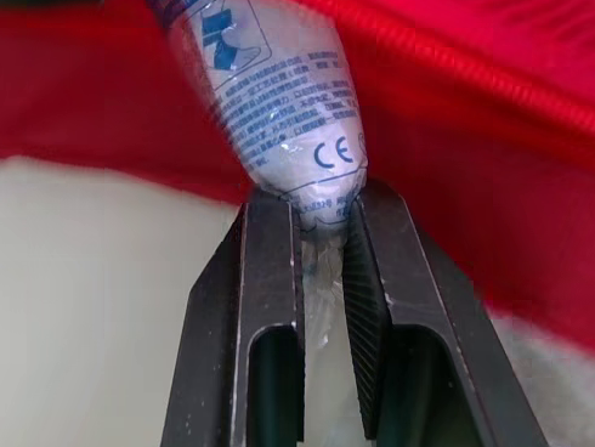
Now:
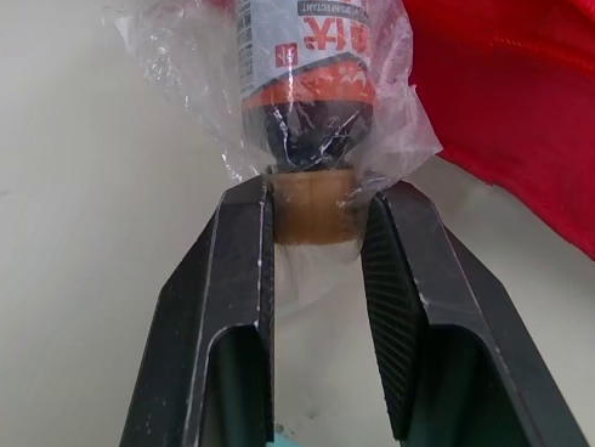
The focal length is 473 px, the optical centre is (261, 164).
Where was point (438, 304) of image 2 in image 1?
on the gripper
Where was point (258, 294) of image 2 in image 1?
on the gripper
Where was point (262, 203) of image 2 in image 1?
on the gripper
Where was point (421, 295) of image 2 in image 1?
on the gripper
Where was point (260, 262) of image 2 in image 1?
on the gripper
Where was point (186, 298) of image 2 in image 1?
on the gripper
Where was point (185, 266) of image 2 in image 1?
on the gripper
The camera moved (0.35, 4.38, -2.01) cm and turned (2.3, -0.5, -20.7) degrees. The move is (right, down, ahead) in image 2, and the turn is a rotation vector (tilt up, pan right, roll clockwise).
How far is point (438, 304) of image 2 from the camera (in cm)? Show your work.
Same point in image 1: it moves with the camera, so can't triangulate
Depth by eye ~ 6.0 cm
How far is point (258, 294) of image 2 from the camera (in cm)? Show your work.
Same point in image 1: it moves with the camera, so can't triangulate
Depth by eye ~ 6.2 cm
